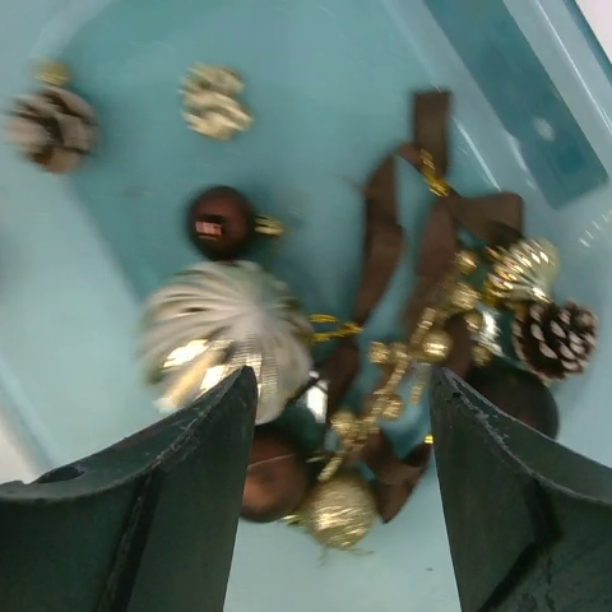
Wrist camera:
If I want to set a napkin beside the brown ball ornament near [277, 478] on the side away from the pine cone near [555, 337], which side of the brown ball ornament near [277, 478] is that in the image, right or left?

left

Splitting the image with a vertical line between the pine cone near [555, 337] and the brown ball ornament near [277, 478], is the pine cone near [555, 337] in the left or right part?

right

